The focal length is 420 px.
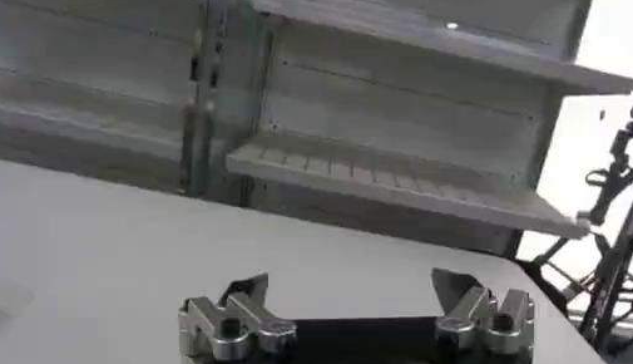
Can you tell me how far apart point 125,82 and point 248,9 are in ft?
2.008

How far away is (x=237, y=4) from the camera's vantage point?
2.843 ft

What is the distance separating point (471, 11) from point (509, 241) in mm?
755

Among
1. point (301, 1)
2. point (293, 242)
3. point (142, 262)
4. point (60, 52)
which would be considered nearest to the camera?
point (142, 262)

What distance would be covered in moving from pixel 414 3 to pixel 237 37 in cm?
62.4

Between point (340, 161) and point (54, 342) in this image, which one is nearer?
point (54, 342)

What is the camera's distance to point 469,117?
130.2cm

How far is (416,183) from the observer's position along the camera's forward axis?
1083 millimetres

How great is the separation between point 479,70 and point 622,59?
0.458 metres

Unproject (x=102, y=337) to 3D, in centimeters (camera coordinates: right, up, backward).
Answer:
(-14.4, -10.4, -28.4)

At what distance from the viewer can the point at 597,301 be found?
104.1cm

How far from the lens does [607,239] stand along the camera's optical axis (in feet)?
4.229

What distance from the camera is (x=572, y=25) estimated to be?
123.5 centimetres

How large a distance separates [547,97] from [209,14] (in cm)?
103.9

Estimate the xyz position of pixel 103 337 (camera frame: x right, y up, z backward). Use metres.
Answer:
(-0.143, -0.104, -0.284)

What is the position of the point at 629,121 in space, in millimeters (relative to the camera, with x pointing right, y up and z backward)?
(993, 193, -1248)

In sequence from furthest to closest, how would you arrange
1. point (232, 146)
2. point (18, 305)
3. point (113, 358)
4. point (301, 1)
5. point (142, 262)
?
point (232, 146) → point (301, 1) → point (142, 262) → point (18, 305) → point (113, 358)

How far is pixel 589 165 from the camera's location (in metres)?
1.312

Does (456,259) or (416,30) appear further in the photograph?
(416,30)

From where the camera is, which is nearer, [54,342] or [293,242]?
[54,342]

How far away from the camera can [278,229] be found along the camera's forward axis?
1.656 feet

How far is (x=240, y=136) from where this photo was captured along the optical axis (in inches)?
43.42

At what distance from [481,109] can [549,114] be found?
217 millimetres
